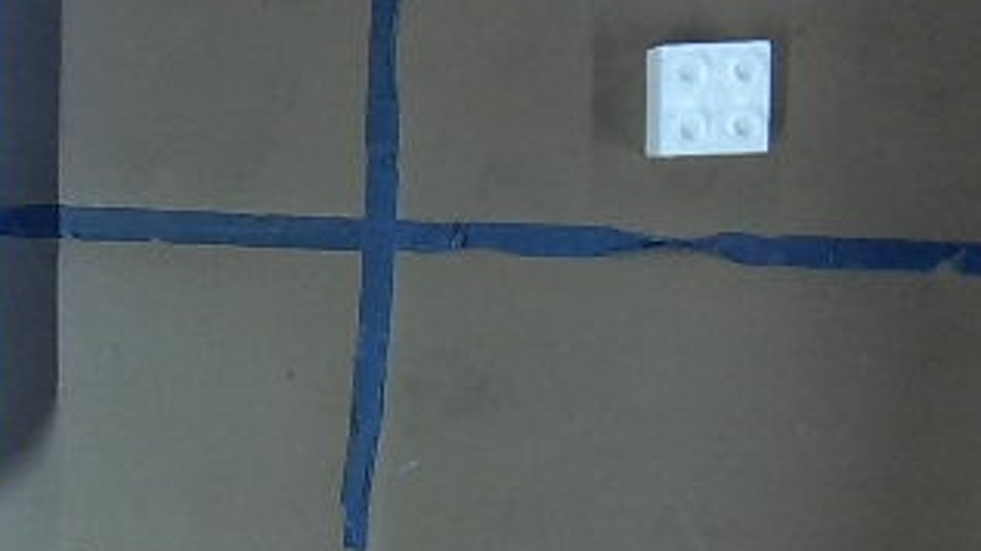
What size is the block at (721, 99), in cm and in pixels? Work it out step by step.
Physical size: about 3.5 cm
Edge pixels: (648, 99), (769, 99)
Size in the image = 769 - 648 = 121 px
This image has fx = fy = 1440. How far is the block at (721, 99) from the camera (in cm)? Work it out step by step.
Distance from the camera = focal length * physical size / size in the image = 1440 * 3.5 / 121 = 41.7 cm
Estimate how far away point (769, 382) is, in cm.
45.5
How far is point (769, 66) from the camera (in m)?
0.42
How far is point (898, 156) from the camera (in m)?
0.44
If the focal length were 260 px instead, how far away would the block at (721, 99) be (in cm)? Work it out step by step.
Distance from the camera = focal length * physical size / size in the image = 260 * 3.5 / 121 = 7.5 cm
